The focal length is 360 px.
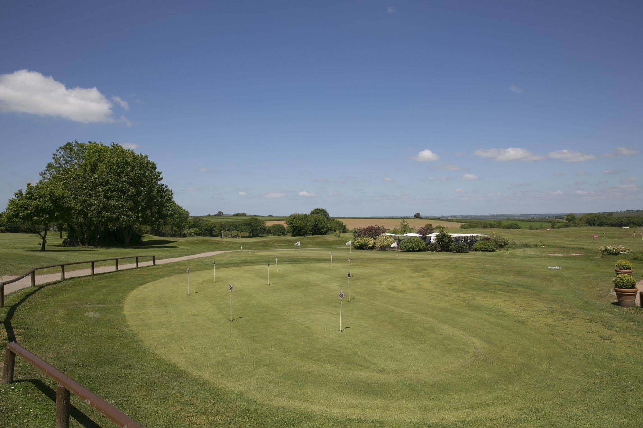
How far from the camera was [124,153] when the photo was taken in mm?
62094

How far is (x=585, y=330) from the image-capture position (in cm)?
1499

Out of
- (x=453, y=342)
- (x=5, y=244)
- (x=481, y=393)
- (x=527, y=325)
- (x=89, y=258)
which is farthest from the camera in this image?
(x=5, y=244)

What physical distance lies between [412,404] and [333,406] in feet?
6.45

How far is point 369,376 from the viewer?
10430 millimetres

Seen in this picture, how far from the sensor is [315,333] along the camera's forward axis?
14.2 m

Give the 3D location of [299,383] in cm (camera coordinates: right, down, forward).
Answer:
(-60, 460, 980)

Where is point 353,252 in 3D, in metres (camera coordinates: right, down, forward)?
(4.77, 5.70, 53.56)

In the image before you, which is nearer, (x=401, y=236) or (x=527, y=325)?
(x=527, y=325)

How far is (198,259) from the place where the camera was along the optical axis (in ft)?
129

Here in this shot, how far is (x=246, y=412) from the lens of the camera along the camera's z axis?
27.1ft

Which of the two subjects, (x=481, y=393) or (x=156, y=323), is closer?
(x=481, y=393)

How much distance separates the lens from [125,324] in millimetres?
14953

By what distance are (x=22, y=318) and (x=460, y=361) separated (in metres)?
16.4

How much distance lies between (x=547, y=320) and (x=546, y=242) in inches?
2182

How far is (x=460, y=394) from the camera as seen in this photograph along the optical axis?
948 cm

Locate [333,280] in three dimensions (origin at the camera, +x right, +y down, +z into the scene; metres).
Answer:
(0.85, 4.72, 25.80)

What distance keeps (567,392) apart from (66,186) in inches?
2552

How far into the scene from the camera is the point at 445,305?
19.4m

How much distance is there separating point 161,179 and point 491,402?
63756 millimetres

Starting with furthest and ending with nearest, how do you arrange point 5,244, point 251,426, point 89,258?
1. point 5,244
2. point 89,258
3. point 251,426

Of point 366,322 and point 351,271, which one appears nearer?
point 366,322

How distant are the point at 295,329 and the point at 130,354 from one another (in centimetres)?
589
